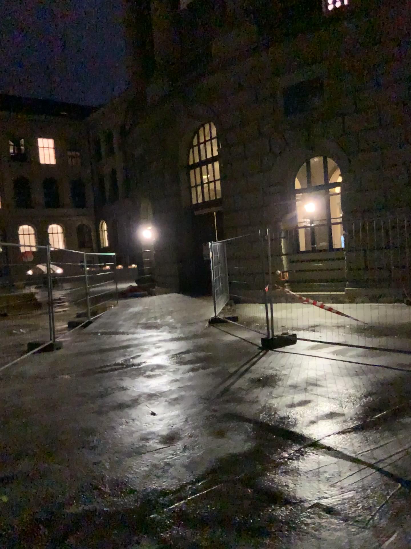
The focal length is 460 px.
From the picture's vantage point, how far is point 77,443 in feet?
12.7

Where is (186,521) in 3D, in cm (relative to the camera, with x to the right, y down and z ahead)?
(-11, 147, 267)

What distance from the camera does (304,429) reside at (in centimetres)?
393

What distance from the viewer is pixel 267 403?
4.66 metres

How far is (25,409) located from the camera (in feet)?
16.0

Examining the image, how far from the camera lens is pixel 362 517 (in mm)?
2598

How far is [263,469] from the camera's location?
3.22 meters

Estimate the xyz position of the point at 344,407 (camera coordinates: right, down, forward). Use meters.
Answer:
(1.35, 1.33, 4.39)

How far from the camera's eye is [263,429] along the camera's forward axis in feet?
13.1

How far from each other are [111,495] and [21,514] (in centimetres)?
55

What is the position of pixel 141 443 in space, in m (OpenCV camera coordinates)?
(-0.53, 1.45, 3.79)

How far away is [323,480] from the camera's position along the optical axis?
3.02 meters

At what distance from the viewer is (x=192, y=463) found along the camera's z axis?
3.38 metres

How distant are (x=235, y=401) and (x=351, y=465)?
1.71 m
